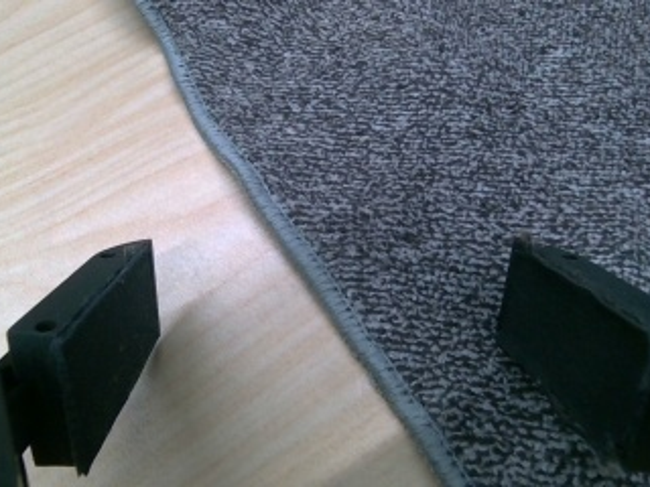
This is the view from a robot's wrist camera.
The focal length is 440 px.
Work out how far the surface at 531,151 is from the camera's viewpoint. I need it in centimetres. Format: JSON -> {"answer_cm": 12.5}
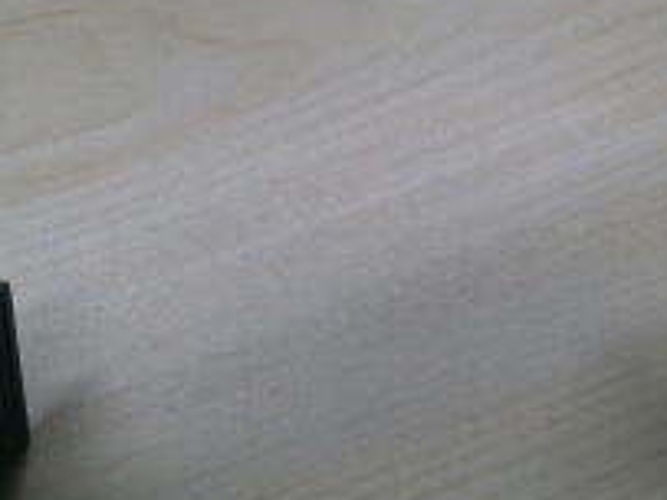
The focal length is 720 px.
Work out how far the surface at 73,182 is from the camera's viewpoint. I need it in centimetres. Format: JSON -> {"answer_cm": 11.5}
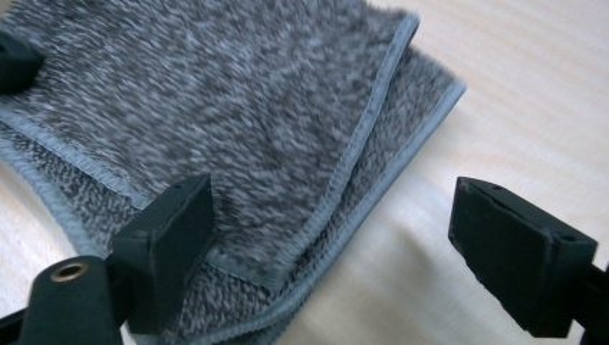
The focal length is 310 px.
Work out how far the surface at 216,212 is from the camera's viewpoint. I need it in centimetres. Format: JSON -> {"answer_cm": 9.0}
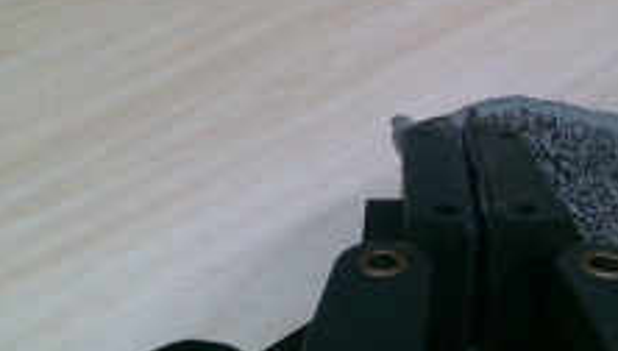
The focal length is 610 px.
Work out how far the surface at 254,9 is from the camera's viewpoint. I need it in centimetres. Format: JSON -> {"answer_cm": 21.9}
